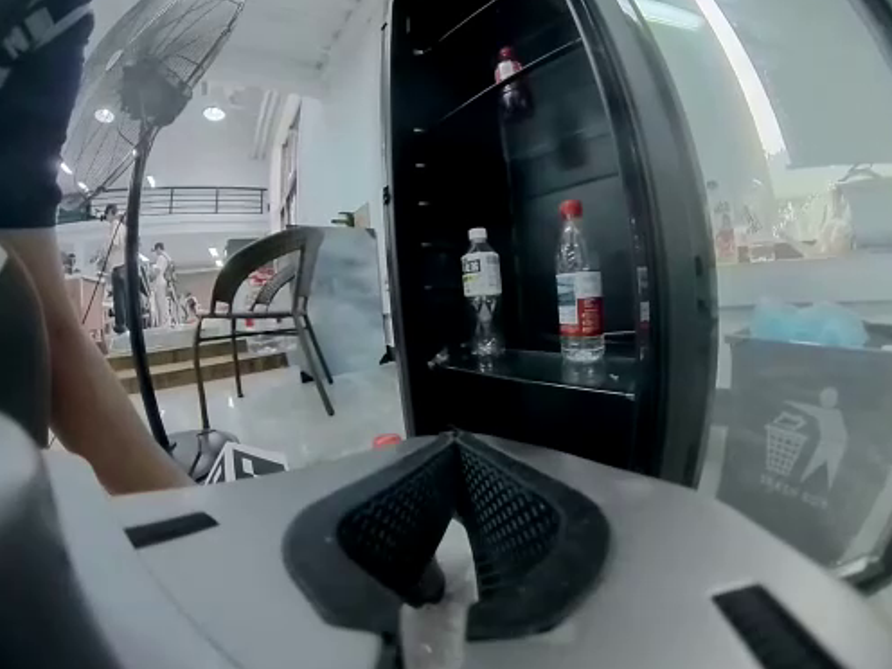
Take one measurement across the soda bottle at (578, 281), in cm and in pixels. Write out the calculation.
Physical size ≈ 6.1 cm
Endpoints: (558, 282), (601, 280)
Apparent size = √((601 - 558)² + (282 - 280)²) = 43 px
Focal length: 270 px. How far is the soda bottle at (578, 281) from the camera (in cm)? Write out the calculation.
Distance from the camera = focal length · physical size / apparent size = 270 · 6.1 / 43 = 38.3 cm
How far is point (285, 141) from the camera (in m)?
5.75
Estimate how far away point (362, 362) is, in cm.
153.1
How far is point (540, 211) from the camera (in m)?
0.57
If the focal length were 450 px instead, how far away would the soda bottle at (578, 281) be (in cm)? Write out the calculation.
Distance from the camera = focal length · physical size / apparent size = 450 · 6.1 / 43 = 63.8 cm
